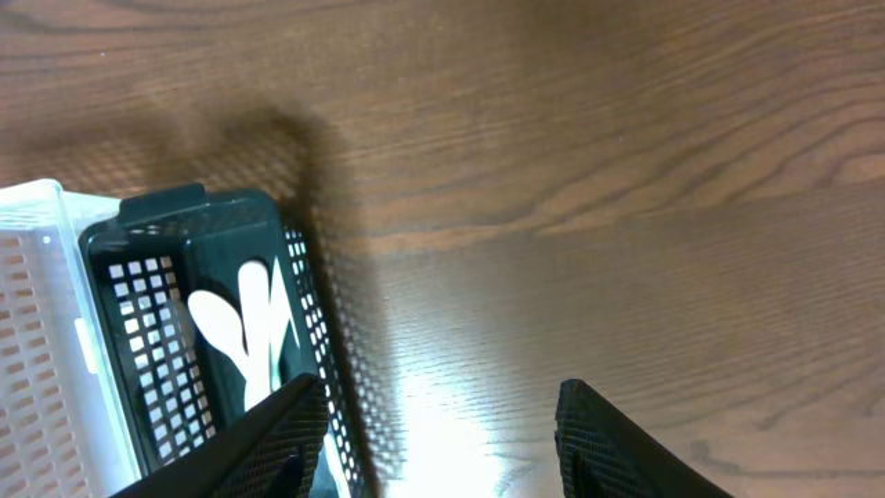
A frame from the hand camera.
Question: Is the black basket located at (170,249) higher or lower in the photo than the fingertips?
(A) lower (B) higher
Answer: (B) higher

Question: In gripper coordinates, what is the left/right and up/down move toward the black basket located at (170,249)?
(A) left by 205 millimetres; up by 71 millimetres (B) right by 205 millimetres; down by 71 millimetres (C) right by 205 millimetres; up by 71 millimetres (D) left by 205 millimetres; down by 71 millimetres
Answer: (D) left by 205 millimetres; down by 71 millimetres

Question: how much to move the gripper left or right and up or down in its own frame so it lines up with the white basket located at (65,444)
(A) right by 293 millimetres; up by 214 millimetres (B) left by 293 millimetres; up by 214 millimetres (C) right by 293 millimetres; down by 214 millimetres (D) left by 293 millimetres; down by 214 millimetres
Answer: (D) left by 293 millimetres; down by 214 millimetres

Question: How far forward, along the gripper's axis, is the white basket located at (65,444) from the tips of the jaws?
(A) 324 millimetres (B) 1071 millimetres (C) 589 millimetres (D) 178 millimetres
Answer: (D) 178 millimetres

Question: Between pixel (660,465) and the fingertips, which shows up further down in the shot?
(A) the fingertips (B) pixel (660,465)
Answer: (B) pixel (660,465)

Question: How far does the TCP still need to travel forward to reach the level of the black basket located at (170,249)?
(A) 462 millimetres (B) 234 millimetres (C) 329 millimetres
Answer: (B) 234 millimetres

